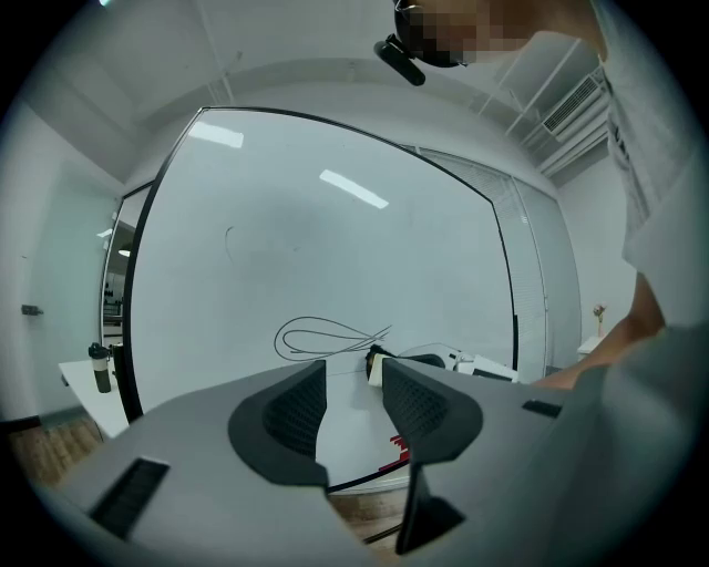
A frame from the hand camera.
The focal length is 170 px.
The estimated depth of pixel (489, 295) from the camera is 0.495 m.
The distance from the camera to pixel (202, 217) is 0.220 m.
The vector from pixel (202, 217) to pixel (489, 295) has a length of 0.804 m.
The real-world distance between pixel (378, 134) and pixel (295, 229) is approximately 1.283 m.
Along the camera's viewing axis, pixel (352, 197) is 0.337 m out.
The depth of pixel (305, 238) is 0.286 m.
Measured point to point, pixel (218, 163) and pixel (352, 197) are 0.289 m apart.
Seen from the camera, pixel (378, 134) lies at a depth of 1.013 m.
